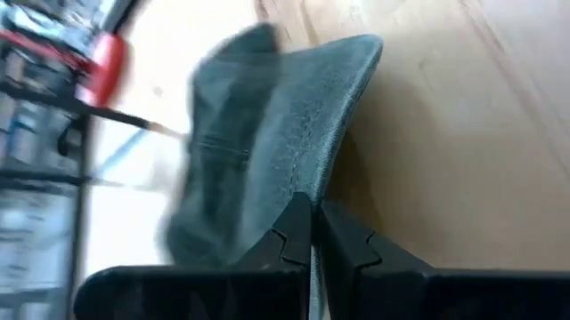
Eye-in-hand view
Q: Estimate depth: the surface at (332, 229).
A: approx. 7.6 cm
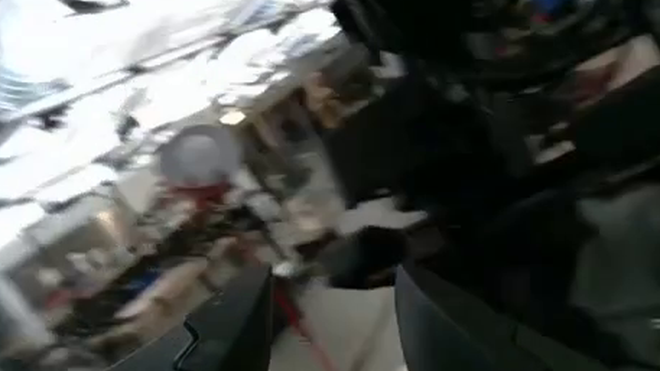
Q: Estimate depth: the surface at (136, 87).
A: approx. 389.7 cm
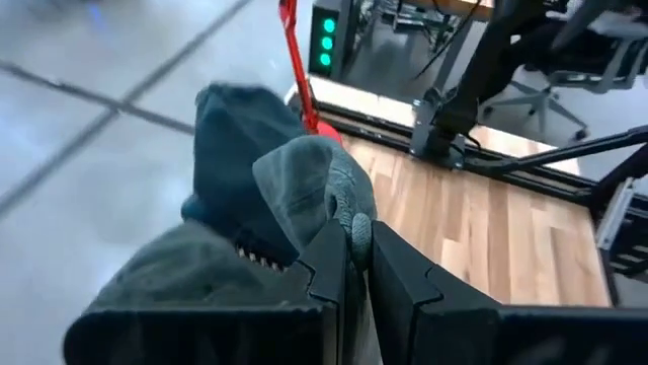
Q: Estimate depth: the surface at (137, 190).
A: approx. 158.5 cm
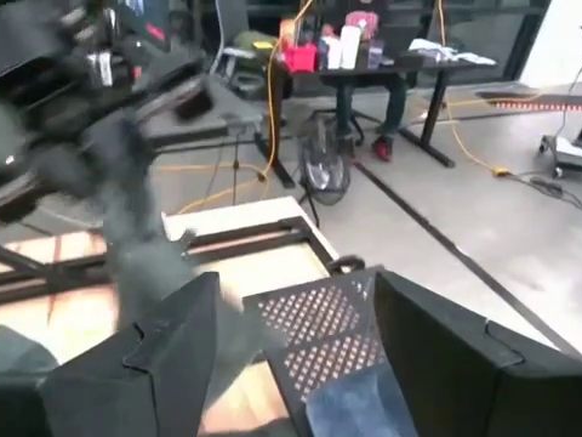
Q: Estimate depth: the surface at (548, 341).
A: approx. 178.4 cm
